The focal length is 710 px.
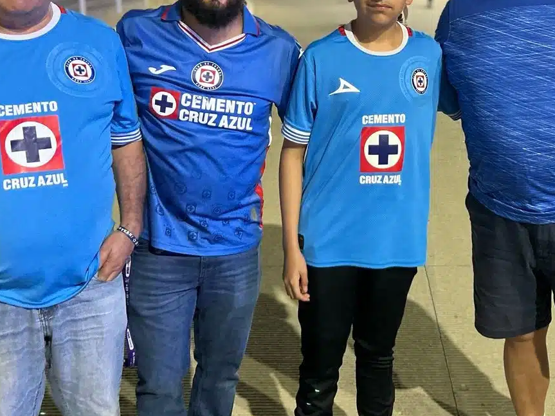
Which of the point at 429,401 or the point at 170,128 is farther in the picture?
the point at 429,401

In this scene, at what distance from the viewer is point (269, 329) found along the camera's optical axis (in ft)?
12.7

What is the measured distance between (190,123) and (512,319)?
4.33 feet

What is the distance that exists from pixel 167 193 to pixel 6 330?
1.99 feet

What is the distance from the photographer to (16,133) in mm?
1950

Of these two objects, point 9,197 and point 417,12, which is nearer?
point 9,197

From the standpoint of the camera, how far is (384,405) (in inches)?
101

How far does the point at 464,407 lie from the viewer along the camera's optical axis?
3126 mm

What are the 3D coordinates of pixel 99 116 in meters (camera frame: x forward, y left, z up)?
(2.06, 0.50, 0.26)

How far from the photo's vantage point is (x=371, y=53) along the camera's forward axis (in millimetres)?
2266

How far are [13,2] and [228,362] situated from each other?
1.34 meters

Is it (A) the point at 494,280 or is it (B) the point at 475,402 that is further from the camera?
(B) the point at 475,402

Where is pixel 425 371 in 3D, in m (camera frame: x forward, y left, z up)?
(3.41, -0.71, -0.78)

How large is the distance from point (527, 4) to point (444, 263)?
101 inches

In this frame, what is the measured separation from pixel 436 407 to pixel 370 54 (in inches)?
66.0

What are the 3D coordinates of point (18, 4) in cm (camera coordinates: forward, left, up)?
(193, 68, 54)

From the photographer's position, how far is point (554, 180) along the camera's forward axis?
7.39ft

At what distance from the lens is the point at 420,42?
7.57 ft

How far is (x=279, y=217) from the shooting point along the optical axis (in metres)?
5.51

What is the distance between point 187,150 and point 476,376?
1898 millimetres

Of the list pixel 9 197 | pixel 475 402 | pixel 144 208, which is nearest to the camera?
pixel 9 197

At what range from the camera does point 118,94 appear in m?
2.10

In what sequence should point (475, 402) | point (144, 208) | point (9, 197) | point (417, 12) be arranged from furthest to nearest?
point (417, 12) → point (475, 402) → point (144, 208) → point (9, 197)
